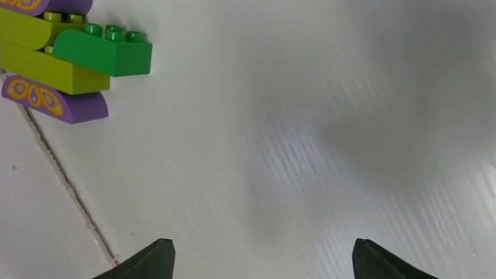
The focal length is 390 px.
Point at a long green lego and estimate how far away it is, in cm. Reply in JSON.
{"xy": [118, 52], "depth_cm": 21.3}
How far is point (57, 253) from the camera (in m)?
0.330
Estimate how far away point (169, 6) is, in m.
0.221
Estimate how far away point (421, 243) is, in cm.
20.9
